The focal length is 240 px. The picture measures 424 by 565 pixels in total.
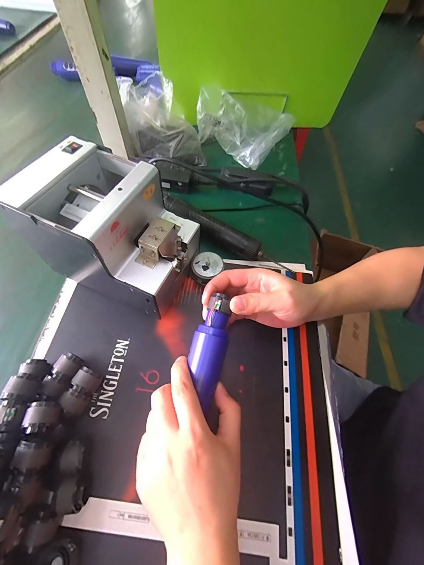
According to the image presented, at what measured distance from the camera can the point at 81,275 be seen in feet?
1.156

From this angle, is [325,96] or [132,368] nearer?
[132,368]

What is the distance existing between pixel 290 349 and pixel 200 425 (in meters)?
0.166

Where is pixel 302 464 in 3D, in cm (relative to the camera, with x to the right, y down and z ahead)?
(10.1, 20.3, 26.4)

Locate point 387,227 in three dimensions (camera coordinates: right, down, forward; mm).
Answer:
(1313, -412, 1770)

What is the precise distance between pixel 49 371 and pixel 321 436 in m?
0.329

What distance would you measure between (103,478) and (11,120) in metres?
0.770

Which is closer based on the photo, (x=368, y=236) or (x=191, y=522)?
(x=191, y=522)

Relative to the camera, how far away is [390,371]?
1.068 meters

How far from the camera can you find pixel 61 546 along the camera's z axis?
0.681 ft

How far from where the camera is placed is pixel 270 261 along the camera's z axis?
0.388m

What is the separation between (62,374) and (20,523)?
0.121 m

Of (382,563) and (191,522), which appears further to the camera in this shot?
(382,563)

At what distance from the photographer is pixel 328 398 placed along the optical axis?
302 millimetres

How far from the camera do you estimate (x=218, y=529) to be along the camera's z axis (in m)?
0.190

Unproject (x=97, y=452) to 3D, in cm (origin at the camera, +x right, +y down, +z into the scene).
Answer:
(-12.4, 18.5, 25.8)

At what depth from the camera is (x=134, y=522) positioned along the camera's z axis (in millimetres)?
233

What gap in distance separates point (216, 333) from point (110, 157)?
0.245m

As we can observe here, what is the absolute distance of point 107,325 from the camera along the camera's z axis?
1.071 ft

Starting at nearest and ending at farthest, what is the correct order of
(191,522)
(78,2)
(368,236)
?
(191,522)
(78,2)
(368,236)

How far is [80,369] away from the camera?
0.273m

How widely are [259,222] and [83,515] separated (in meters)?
0.452

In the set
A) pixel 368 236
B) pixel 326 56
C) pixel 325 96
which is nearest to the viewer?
pixel 326 56
